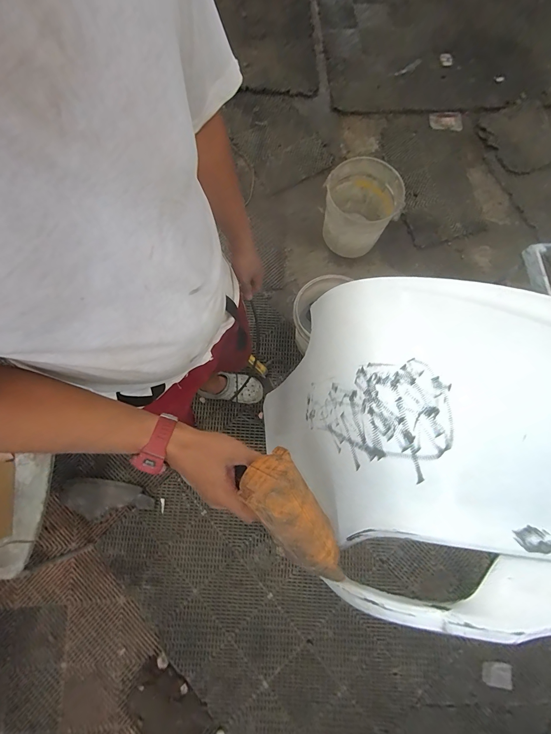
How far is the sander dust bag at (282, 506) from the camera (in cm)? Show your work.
Endpoints: (262, 455), (338, 581)
Real span ≈ 18.1 cm
Span in the image = √((338 − 262)² + (581 − 455)²) = 147 px
Focal length ≈ 320 px
Distance from the camera = focal length × real span ÷ span in the image = 320 × 18.1 ÷ 147 = 39.4 cm
